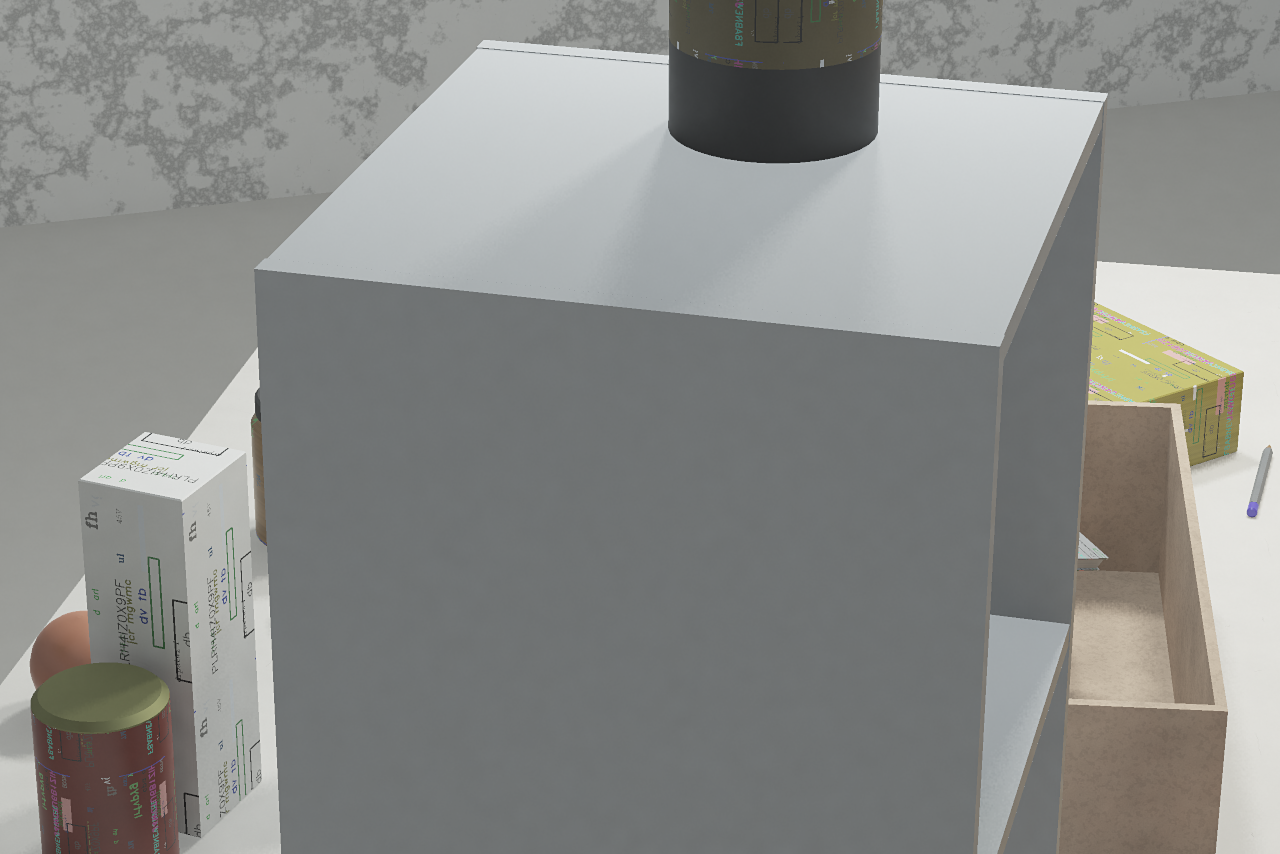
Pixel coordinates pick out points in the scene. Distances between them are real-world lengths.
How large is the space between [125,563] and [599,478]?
0.622 metres

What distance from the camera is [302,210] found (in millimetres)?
5282

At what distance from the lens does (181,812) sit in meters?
1.866

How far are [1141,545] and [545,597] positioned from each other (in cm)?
95.0

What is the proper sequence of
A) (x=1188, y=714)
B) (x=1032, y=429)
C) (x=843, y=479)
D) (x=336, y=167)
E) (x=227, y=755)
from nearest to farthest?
(x=843, y=479)
(x=1032, y=429)
(x=1188, y=714)
(x=227, y=755)
(x=336, y=167)

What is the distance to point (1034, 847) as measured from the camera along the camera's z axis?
159.2 cm

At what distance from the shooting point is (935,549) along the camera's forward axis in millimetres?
1228

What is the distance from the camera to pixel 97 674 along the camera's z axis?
5.944ft

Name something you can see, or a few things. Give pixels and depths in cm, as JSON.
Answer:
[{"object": "box", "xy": [180, 605], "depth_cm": 180.9}]

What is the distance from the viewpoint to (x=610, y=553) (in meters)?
1.264

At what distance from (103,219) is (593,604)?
4.070 metres

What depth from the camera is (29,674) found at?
2041mm

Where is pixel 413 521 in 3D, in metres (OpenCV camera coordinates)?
(-0.087, 0.036, 1.281)

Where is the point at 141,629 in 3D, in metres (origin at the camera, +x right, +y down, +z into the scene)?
(-0.272, 0.110, 1.827)

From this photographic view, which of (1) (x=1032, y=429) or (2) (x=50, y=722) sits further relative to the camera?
(2) (x=50, y=722)

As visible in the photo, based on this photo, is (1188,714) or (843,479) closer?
(843,479)

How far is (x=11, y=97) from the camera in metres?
5.131

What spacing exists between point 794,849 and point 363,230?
0.291m
